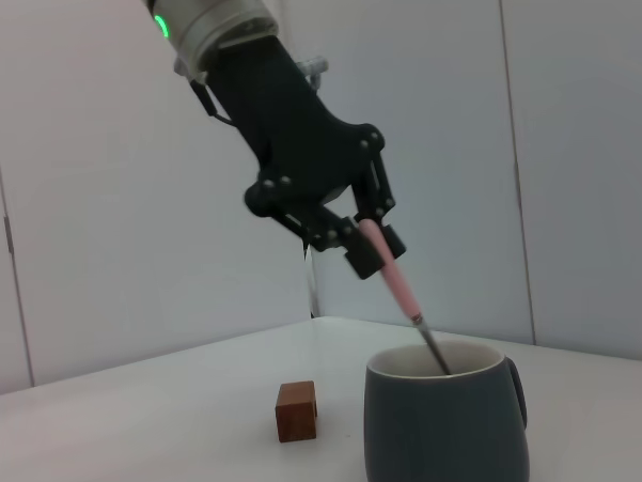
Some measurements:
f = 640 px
* **camera-to-spot at <249, 347> distance (mm):** 854
* **farther of the spot at <272, 95> and the spot at <350, 47>:** spot at <350, 47>
* **Euclidean the spot at <249, 347>–the spot at <72, 305> (mm):** 228
* **the spot at <147, 261> distance to camera (mm):** 876
* **the spot at <72, 305> distance to camera (mm):** 823
* **the spot at <21, 80> distance from lens (mm):** 792
* **the spot at <232, 8> observed depth (mm):** 347
* **dist the spot at <272, 95> to the spot at <21, 80> (mm):** 566
